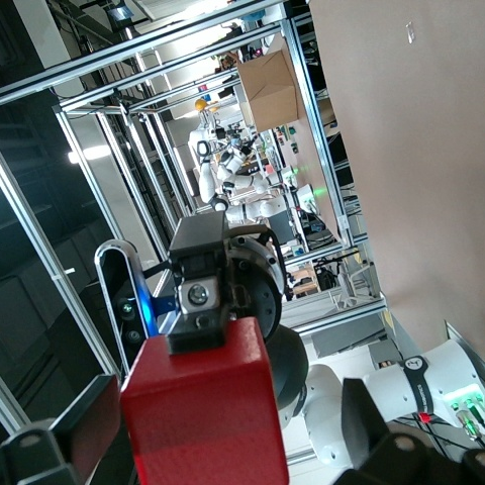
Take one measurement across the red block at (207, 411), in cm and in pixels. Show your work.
Physical span ~ 5.4 cm
Opposite edges: (127, 425), (273, 400)
Span in the image = sqrt((273 - 127)**2 + (425 - 400)**2) = 148 px
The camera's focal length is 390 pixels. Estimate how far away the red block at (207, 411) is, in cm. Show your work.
Depth = focal length * physical span / span in the image = 390 * 5.4 / 148 = 14.2 cm
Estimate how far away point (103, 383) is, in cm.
14.0
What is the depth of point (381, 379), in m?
0.858
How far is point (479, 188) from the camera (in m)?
0.606
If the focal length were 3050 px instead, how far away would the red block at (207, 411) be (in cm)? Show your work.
Depth = focal length * physical span / span in the image = 3050 * 5.4 / 148 = 111.3 cm
